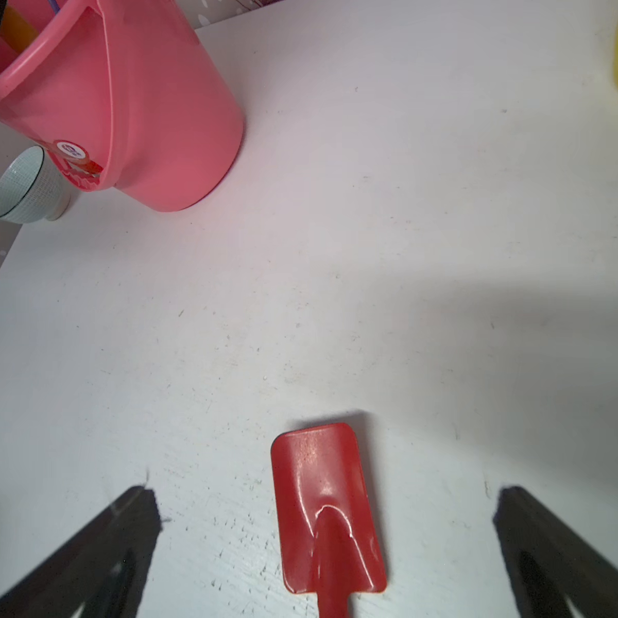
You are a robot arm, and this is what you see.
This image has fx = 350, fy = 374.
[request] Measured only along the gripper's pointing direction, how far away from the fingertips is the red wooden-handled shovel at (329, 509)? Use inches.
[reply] 3.3
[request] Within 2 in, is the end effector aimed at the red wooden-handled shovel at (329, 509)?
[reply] no
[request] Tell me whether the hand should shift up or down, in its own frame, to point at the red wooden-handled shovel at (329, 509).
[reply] down
